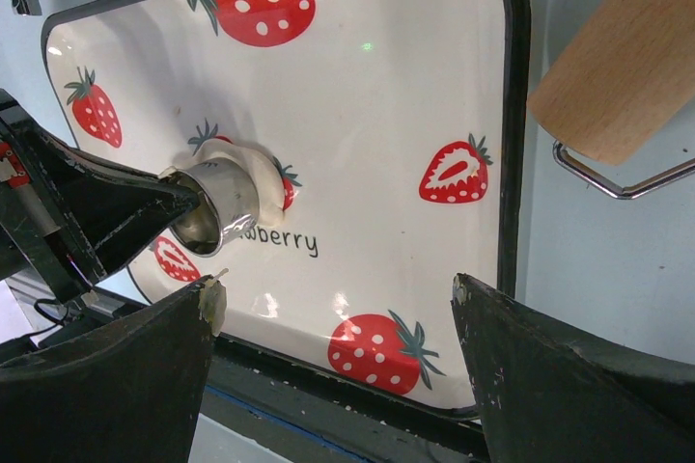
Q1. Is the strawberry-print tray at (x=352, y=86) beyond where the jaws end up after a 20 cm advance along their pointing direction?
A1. nope

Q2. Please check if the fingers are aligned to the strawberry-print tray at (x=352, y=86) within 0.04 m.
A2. yep

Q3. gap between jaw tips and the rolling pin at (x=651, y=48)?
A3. about 117 mm

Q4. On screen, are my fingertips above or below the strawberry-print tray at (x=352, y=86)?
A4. below

